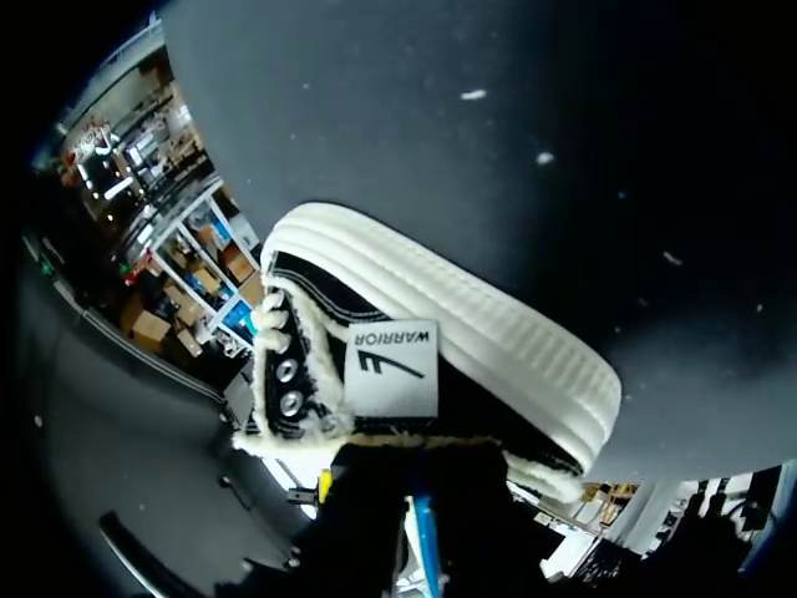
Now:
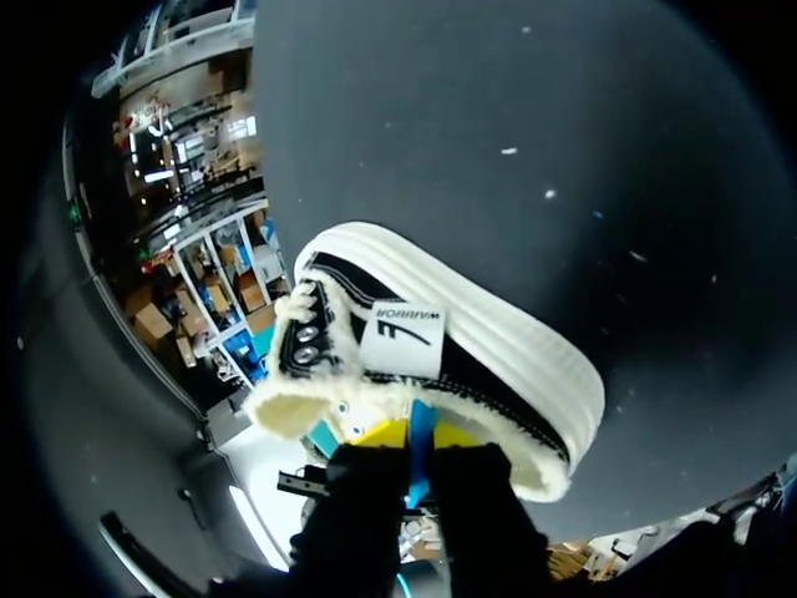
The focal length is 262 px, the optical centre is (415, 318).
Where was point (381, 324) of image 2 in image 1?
[363, 356]
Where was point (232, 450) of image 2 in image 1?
hidden
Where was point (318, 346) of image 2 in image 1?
[301, 390]
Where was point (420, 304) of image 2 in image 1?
[404, 320]
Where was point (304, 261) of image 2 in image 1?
[266, 263]
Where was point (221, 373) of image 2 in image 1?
[227, 350]
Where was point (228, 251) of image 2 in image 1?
[205, 231]
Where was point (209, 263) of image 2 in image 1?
[189, 250]
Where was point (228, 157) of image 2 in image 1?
[183, 142]
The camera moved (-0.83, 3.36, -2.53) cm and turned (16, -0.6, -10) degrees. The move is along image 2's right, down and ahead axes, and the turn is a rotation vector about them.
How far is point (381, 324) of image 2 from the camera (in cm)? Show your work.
Same point in image 1: (363, 356)
Lens distortion: small
With the camera's turn undone = (363, 356) rotated by (-16, 0.6, 10) degrees = (349, 425)
Shift in y = 425 − 324 = 101 px
Pixels from centre = 425 − 318 = 107 px
Depth = (focal length × move down − pixels from centre × move ahead) ÷ shift = (262 × 3.36 − 107 × (-2.53)) ÷ 101 = (880.32 − (-270.71)) ÷ 101 = 1151.03 ÷ 101 = 11.4 cm
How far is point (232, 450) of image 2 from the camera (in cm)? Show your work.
Same point in image 1: hidden, so can't triangulate
Depth ≈ 296.1 cm
